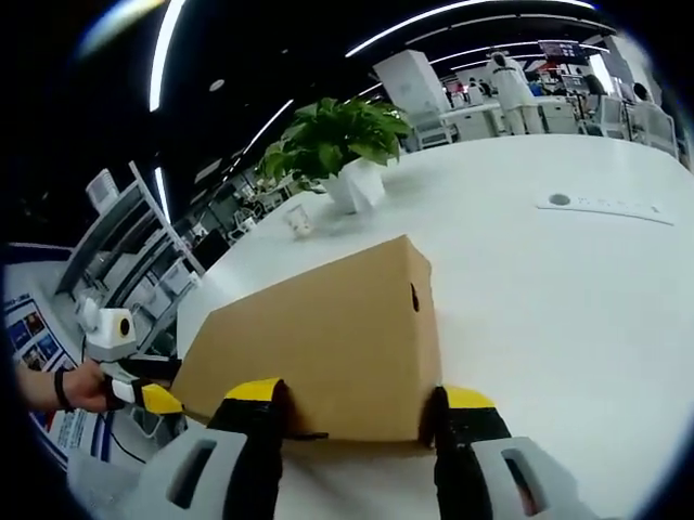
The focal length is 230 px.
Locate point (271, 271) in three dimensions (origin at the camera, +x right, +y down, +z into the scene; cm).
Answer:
(-22.4, -2.2, 55.9)

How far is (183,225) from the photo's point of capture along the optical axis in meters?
4.63

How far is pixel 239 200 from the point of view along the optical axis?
5.27 m

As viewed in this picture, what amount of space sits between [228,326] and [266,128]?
6.05 metres

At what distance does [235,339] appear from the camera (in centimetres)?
17.5

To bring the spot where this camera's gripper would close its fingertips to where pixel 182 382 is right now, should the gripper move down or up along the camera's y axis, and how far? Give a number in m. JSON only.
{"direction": "down", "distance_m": 0.050}

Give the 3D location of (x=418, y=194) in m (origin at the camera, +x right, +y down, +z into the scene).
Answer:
(0.136, -0.198, 0.492)

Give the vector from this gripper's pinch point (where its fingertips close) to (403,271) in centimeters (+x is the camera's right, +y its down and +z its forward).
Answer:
(1.7, -6.1, 1.5)

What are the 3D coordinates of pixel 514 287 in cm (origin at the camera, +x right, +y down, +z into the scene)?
(15.8, 0.8, 19.5)

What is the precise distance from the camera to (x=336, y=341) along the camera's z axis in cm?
11.9

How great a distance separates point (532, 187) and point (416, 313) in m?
0.38

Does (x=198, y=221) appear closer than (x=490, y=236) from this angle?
No

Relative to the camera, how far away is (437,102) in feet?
11.95

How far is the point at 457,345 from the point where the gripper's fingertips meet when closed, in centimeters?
9.6

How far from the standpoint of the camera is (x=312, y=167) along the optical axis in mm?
479

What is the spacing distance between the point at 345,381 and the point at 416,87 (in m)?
5.66

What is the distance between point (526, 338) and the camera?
0.497 ft

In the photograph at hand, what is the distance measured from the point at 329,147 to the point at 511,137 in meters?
0.71

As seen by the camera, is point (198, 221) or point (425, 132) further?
point (198, 221)

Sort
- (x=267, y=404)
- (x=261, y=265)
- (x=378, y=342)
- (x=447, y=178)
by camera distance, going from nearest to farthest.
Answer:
1. (x=267, y=404)
2. (x=378, y=342)
3. (x=447, y=178)
4. (x=261, y=265)

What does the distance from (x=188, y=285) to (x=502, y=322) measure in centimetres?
221.7

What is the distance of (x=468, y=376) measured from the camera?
158mm

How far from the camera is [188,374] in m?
0.17

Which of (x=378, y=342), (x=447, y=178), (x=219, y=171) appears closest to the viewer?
(x=378, y=342)

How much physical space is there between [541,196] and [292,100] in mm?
5448

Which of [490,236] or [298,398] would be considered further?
[490,236]

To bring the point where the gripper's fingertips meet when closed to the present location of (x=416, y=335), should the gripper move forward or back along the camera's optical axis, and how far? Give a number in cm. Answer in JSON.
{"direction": "back", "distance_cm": 2.3}
